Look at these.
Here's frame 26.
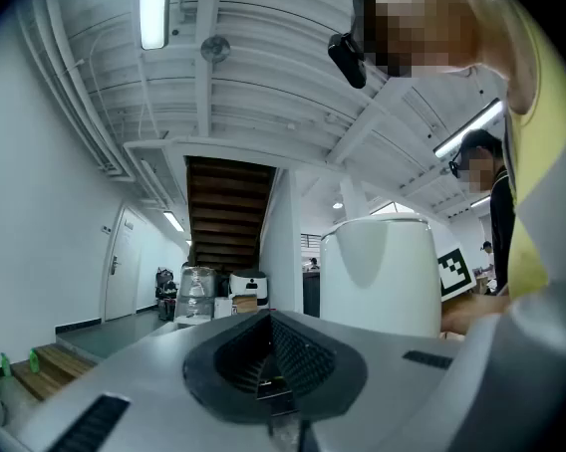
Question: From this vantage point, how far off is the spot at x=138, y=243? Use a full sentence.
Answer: The z-distance from the camera to the spot at x=138, y=243 is 2.47 m.

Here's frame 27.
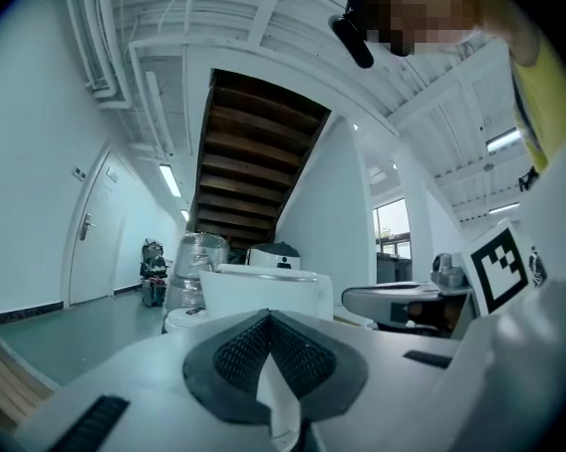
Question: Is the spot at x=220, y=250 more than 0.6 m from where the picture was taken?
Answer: Yes

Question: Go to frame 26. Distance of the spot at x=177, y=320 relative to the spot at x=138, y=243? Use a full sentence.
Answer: The straight-line distance between the spot at x=138, y=243 and the spot at x=177, y=320 is 2.44 m.

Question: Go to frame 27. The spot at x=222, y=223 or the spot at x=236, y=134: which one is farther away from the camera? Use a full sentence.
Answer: Of the spot at x=222, y=223 and the spot at x=236, y=134, the more remote from the camera is the spot at x=222, y=223.

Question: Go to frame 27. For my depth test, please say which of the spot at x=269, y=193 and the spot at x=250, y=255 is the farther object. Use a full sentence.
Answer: Between the spot at x=269, y=193 and the spot at x=250, y=255, the greater distance from the camera belongs to the spot at x=269, y=193.

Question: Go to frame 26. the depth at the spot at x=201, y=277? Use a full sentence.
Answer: The spot at x=201, y=277 is at a depth of 1.91 m.

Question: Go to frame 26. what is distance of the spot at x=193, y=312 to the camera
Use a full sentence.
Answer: The distance from the camera to the spot at x=193, y=312 comes out to 1.66 m.

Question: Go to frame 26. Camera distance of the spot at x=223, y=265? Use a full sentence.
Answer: The estimated depth of the spot at x=223, y=265 from the camera is 3.06 m.

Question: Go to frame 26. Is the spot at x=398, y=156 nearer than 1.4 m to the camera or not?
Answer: No

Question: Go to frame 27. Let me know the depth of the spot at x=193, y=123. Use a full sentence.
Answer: From where the picture was taken, the spot at x=193, y=123 is about 1.49 m away.

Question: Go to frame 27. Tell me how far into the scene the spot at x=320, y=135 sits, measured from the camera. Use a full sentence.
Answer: In camera coordinates, the spot at x=320, y=135 has a depth of 1.81 m.

